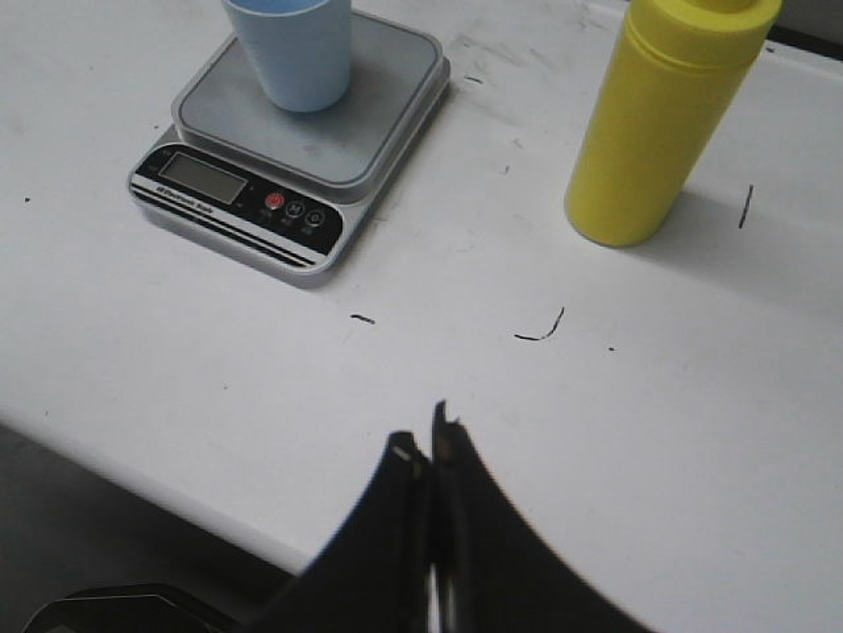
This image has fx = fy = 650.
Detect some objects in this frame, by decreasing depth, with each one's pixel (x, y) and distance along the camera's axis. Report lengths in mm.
1. digital kitchen scale: [278, 193]; 406 mm
2. light blue cup: [298, 52]; 361 mm
3. yellow bottle: [675, 69]; 283 mm

